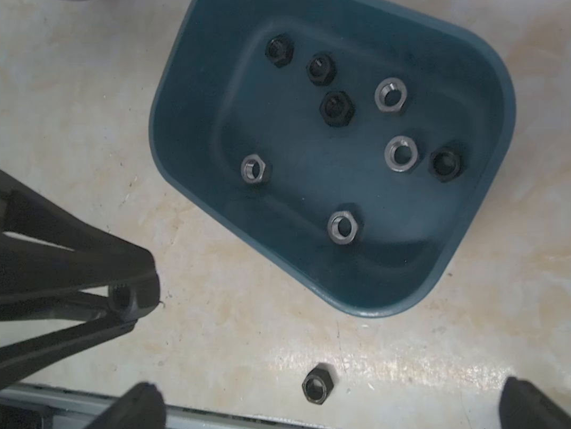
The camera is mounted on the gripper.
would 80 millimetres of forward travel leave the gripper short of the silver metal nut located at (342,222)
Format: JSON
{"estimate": true}
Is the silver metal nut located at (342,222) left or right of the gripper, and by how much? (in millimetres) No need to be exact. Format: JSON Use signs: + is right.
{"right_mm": 4}
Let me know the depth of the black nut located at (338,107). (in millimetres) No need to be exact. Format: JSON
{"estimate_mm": 277}
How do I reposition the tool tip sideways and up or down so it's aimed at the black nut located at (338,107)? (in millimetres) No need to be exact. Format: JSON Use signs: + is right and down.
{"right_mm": 1, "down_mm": -13}
